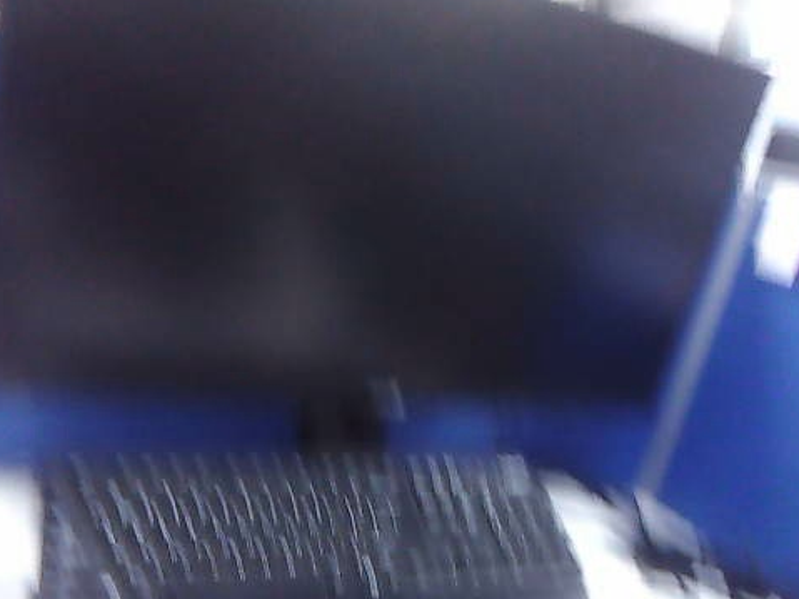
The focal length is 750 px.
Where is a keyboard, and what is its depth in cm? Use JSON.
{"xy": [154, 538], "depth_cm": 54.1}
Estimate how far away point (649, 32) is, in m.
0.592
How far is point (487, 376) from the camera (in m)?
0.670
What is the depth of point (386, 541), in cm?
61.1
